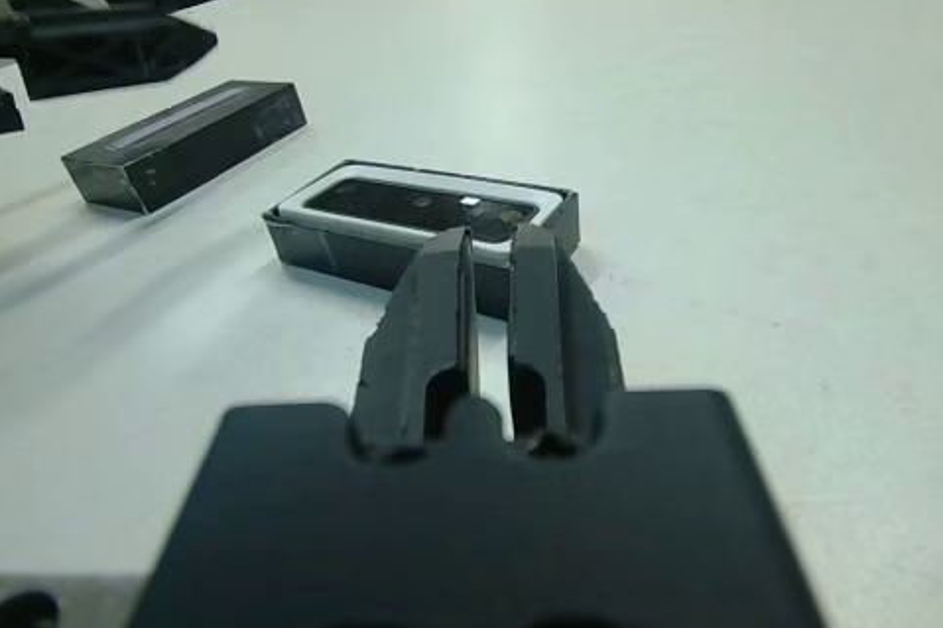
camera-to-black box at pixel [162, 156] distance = 28.6 centimetres
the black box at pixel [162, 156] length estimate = 12.4 centimetres
